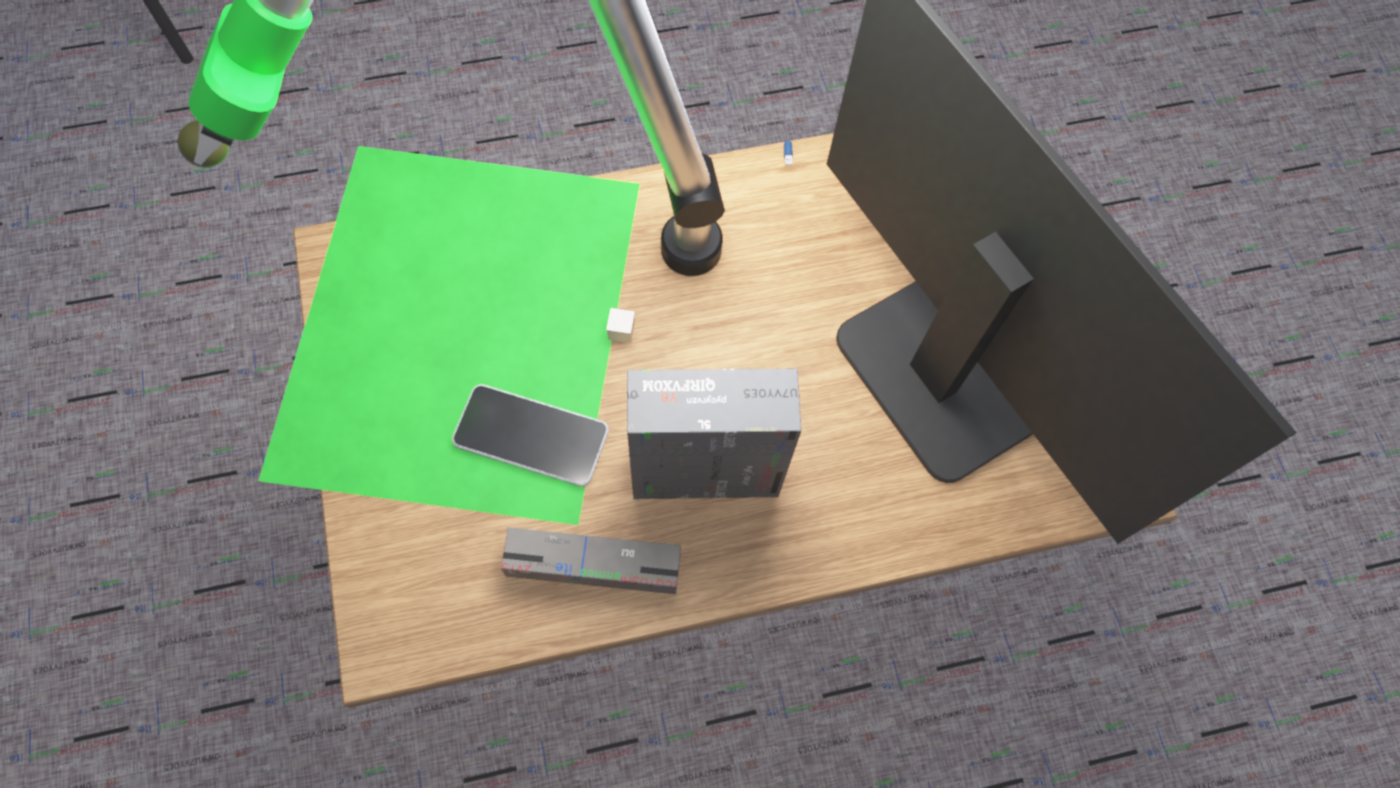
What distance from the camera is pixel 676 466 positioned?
1.05m

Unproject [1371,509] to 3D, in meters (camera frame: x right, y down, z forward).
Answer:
(1.316, 0.226, 2.127)

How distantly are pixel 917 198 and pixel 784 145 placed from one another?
0.29m

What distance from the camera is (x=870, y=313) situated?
1.24m

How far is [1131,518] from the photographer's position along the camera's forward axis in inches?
39.86

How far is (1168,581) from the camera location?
81.14 inches

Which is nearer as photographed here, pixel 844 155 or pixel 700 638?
pixel 844 155

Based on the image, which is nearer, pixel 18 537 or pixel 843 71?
pixel 18 537

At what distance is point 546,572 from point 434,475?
0.17 metres

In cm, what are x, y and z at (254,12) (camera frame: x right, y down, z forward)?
(-33.1, -28.3, 80.6)

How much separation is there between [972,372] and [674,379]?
401 mm

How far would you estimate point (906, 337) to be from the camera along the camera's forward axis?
4.027 feet

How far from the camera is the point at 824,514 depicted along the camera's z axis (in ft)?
3.80

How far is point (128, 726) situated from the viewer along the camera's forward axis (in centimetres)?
190.6

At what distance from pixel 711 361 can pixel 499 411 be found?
0.790ft

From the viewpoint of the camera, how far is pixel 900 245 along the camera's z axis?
1.15m

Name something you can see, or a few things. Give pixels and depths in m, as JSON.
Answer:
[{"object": "block", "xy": [620, 325], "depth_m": 1.203}, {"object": "phone", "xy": [531, 435], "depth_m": 1.171}]
